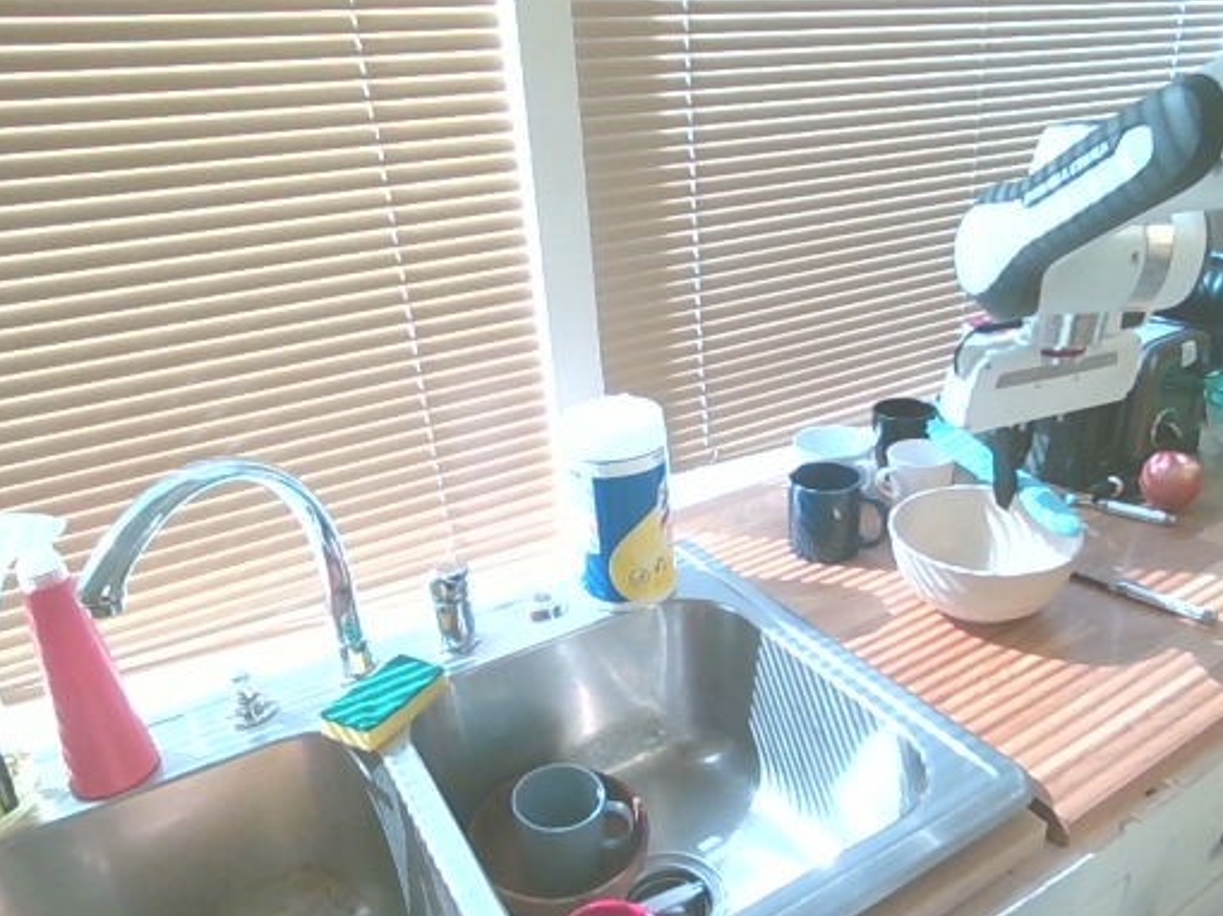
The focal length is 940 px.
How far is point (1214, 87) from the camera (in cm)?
48.8
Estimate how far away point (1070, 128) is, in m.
0.72
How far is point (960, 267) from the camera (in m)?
0.69
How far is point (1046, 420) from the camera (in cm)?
85.7
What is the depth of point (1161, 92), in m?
0.51
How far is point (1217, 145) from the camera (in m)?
0.49
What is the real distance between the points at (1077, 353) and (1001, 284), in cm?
19.3
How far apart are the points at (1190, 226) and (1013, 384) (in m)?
0.20
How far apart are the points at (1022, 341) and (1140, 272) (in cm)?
14.8
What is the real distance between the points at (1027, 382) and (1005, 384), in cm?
2.4
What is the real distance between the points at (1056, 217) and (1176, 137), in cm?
9.8
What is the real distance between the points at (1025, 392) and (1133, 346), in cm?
11.4
